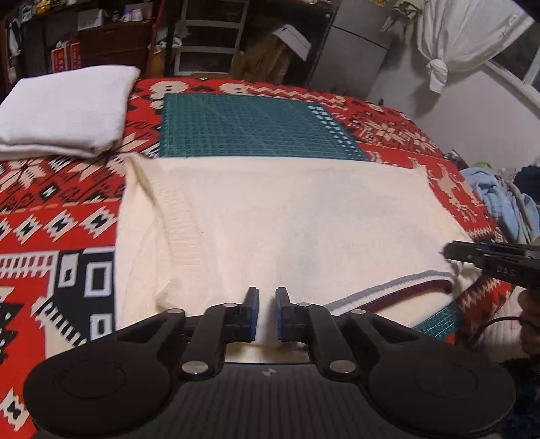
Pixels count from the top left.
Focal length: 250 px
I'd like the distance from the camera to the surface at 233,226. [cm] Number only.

20.2

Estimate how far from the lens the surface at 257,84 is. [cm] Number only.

44.1

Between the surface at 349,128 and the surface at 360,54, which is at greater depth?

surface at 360,54

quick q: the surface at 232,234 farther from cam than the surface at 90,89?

no

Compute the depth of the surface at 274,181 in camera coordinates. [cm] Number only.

24.6

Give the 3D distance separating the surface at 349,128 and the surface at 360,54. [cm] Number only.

145.7

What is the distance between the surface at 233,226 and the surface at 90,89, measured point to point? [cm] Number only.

30.8

